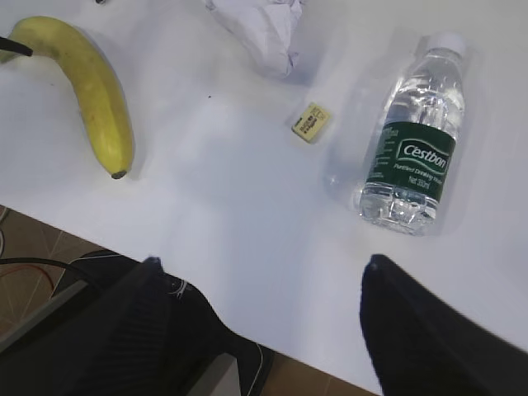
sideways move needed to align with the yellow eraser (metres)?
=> right: 0.054
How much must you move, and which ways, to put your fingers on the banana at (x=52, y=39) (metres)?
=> left: 0.189, up: 0.037 and forward: 0.307
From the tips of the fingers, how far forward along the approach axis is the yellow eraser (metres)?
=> 0.264
